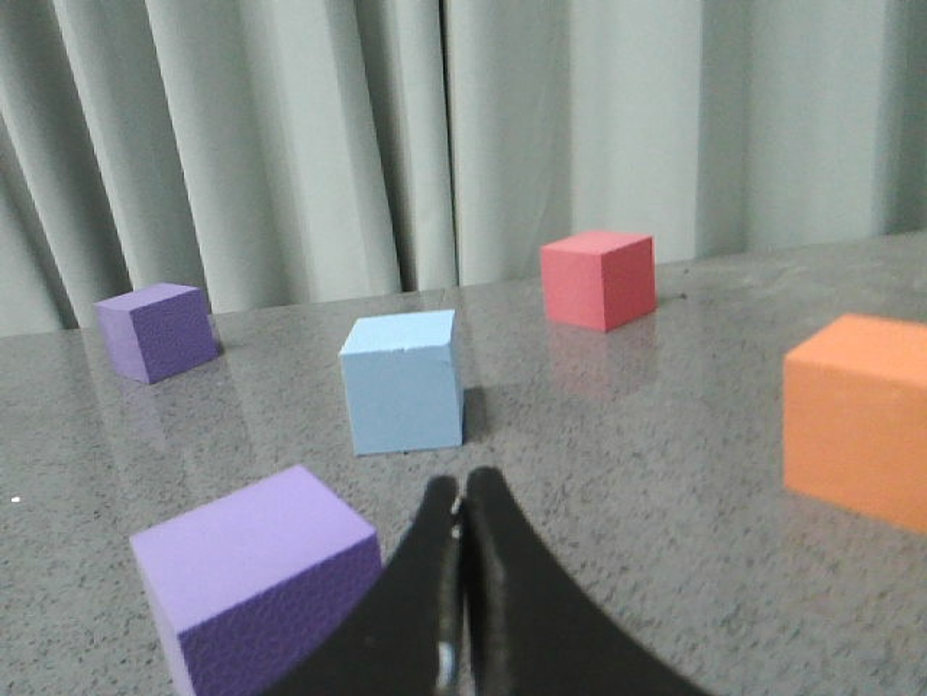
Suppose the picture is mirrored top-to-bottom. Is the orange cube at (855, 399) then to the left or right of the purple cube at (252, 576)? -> Right.
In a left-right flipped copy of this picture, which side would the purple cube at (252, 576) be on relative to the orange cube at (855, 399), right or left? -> Right.
